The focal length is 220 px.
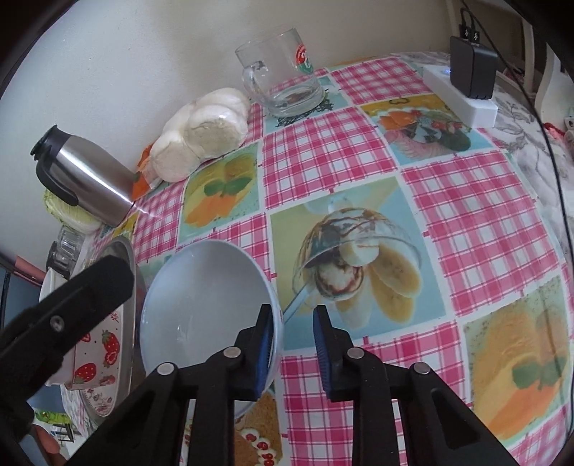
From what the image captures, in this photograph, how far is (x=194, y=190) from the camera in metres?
0.26

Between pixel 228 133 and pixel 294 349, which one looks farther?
pixel 228 133

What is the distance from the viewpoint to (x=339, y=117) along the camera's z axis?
0.696ft

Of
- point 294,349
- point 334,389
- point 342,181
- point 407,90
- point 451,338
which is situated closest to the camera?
point 334,389

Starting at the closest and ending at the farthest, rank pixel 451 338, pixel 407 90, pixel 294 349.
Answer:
1. pixel 451 338
2. pixel 294 349
3. pixel 407 90

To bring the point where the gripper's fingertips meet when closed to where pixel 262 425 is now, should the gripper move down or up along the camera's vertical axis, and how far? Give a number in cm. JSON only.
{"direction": "down", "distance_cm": 9.0}

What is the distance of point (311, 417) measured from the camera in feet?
0.38

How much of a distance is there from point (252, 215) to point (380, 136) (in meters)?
0.15

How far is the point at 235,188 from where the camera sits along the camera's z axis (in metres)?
0.23

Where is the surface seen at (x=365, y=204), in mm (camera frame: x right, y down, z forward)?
(57, -37, 161)

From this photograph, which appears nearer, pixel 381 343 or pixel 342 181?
pixel 381 343

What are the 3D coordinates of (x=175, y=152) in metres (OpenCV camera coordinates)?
(-0.150, -0.131, 0.239)

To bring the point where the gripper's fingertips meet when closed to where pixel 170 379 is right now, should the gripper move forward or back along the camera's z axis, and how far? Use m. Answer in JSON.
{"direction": "back", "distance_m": 0.072}

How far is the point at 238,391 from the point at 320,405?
0.09 meters

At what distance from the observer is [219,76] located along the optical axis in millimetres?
318

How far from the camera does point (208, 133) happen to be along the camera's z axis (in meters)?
0.23

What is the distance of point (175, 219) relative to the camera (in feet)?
0.83

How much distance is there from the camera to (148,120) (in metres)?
0.36

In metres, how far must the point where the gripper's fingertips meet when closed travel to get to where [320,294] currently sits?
0.03

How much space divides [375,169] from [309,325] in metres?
0.14

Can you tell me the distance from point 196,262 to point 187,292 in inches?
0.99

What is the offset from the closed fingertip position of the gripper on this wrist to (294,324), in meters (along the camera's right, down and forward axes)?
(0.002, 0.013, 0.019)

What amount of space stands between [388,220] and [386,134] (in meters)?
0.10

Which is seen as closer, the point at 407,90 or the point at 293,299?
the point at 293,299

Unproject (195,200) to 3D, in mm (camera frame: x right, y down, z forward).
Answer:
(-117, -65, 248)

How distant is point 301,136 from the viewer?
21.9cm

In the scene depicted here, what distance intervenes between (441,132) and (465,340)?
187 millimetres
